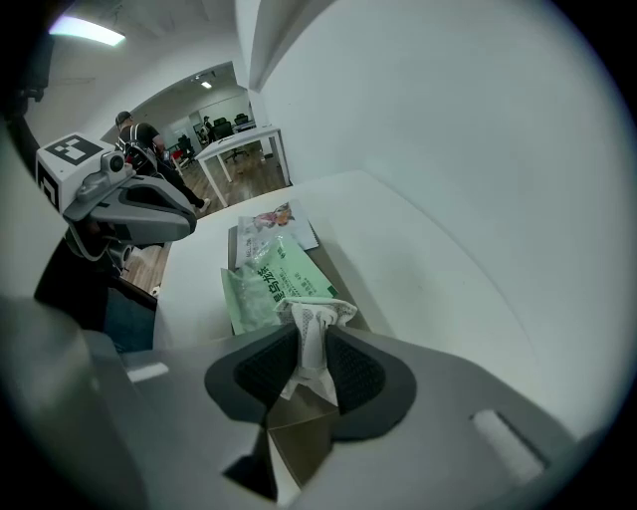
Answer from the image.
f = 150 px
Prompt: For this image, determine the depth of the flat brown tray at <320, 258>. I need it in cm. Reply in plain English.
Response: From where the picture was taken, the flat brown tray at <320, 258> is about 16.3 cm away.

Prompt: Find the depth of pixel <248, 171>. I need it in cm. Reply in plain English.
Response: Pixel <248, 171> lies at roughly 251.4 cm from the camera.

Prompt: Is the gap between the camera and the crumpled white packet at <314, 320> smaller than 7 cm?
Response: No.

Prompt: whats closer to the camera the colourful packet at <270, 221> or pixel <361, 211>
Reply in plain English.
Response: Measured from the camera, the closer of the colourful packet at <270, 221> and pixel <361, 211> is the colourful packet at <270, 221>.

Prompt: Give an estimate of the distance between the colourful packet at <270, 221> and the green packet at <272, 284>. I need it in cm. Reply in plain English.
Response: From the colourful packet at <270, 221> to the green packet at <272, 284> it is 8.9 cm.

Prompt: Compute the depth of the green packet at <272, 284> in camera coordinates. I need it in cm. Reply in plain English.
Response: The camera sees the green packet at <272, 284> at a depth of 13.9 cm.

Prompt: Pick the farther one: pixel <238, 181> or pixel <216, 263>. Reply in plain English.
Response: Checking pixel <238, 181> against pixel <216, 263>, the farther from the camera turns out to be pixel <238, 181>.

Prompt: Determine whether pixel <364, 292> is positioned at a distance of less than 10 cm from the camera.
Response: No.

